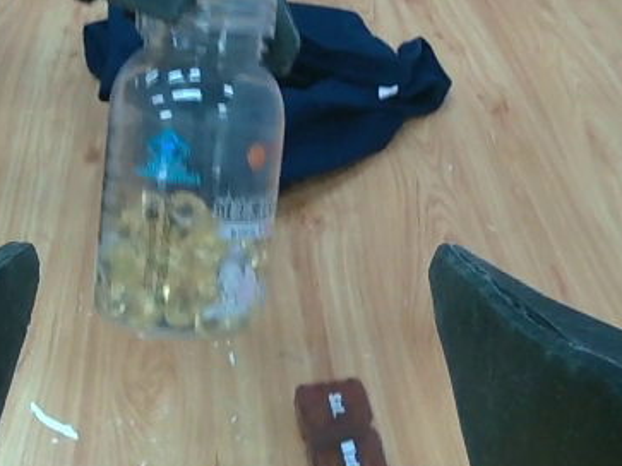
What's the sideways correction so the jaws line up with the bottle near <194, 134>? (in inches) Best guess: 0.4in to the left.
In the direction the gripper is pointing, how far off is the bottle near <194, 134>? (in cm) I'd say 3.7cm.
